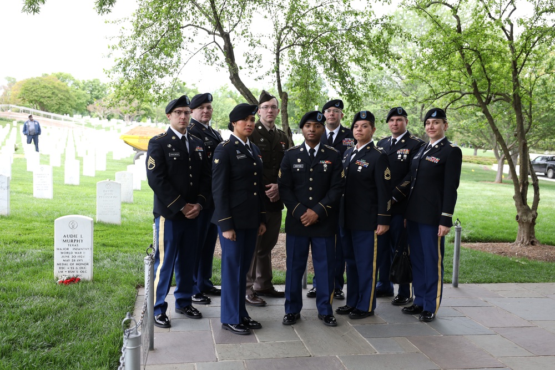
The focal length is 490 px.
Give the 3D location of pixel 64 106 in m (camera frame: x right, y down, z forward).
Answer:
(-24.75, -9.14, 57.12)

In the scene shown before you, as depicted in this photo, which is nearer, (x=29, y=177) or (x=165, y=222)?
(x=165, y=222)

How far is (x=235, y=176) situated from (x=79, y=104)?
65.4 meters

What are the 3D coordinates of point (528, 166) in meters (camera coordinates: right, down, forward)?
(4.70, -0.34, 9.24)

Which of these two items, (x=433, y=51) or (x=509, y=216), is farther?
(x=509, y=216)

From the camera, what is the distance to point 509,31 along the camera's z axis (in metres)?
8.95

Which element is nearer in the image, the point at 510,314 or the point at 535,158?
the point at 510,314

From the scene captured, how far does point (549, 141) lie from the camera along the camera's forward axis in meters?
28.0

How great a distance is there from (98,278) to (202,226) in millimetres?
1577

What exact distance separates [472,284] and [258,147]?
3626mm

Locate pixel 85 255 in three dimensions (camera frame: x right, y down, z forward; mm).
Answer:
(-2246, 823, 5754)

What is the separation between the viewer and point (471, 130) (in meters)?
25.4

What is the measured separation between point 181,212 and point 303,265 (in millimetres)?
1318

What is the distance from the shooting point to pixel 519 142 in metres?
9.11

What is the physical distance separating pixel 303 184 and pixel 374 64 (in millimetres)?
4618

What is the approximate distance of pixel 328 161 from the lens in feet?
15.9

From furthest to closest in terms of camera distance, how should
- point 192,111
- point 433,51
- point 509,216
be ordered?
point 509,216 → point 433,51 → point 192,111

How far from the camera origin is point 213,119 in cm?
3897

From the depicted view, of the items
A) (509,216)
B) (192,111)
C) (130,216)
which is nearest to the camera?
(192,111)

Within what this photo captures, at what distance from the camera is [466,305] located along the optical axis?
5723 millimetres

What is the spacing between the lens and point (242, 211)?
4.58 meters

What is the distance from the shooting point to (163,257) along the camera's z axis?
473cm

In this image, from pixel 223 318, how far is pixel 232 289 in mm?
295
